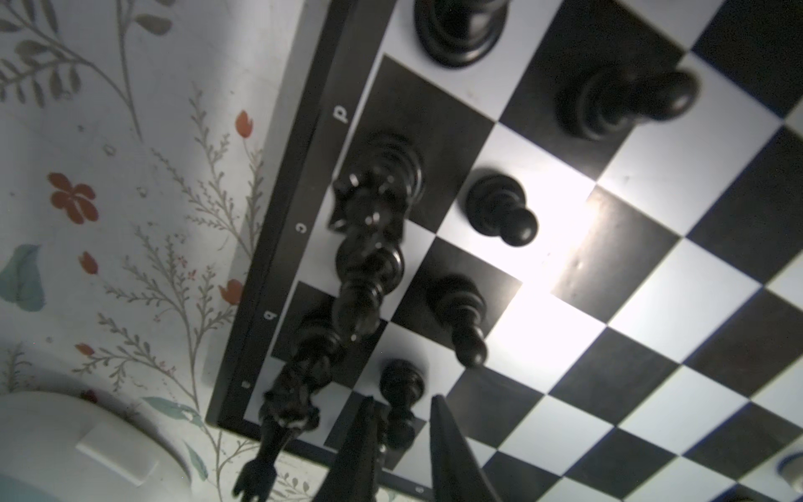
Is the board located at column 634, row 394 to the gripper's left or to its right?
Right

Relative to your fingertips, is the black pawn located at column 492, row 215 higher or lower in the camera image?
Higher

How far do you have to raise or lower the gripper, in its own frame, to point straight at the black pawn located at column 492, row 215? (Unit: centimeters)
6.5 centimetres up

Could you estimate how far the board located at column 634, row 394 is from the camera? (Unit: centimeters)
10.1 centimetres

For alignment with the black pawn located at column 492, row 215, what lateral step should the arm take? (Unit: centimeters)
2.3 centimetres right

